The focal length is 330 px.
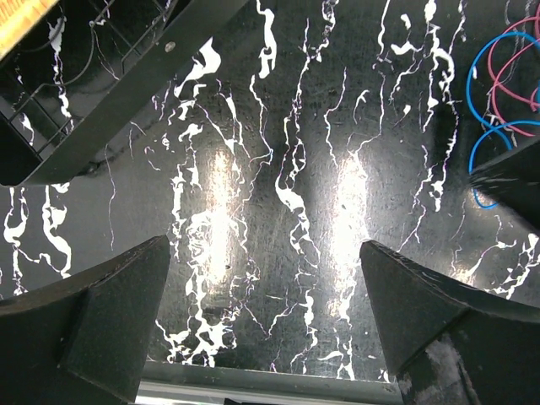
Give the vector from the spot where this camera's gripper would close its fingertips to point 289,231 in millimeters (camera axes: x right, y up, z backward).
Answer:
(19, -4, -146)

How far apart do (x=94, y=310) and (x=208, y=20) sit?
0.201 metres

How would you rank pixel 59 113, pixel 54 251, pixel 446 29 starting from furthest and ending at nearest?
pixel 54 251
pixel 59 113
pixel 446 29

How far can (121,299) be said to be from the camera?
0.099m

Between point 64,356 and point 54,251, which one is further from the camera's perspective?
point 54,251

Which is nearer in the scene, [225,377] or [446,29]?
[446,29]

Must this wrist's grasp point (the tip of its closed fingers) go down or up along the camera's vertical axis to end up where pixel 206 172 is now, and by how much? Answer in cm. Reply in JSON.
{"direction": "up", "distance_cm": 4.8}

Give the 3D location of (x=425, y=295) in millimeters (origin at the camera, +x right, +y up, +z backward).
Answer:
(43, -25, -92)

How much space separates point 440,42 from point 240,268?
253mm

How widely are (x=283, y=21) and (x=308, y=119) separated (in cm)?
8.0

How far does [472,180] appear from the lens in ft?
0.814

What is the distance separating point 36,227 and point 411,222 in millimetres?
344

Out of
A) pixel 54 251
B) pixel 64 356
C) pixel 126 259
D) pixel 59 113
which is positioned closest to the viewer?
pixel 64 356

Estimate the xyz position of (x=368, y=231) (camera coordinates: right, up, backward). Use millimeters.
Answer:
(86, -23, -291)

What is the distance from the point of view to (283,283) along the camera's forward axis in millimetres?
304

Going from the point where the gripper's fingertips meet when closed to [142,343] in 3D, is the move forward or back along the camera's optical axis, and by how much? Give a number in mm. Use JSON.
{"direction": "back", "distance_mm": 33}

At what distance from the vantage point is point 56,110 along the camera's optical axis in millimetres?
284

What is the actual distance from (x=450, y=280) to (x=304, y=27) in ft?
0.774

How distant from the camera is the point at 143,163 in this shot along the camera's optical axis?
0.290 meters

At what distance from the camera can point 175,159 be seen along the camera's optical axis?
0.945ft

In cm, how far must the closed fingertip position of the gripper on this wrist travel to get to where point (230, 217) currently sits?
15.0

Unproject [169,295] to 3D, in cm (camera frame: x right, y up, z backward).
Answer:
(-9.7, -8.6, -31.2)

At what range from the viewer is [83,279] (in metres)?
0.092

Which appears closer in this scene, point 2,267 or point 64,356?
point 64,356

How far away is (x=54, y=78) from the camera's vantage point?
27.9 cm

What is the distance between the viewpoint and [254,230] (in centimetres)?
29.6

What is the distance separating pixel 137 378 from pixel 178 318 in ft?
0.698
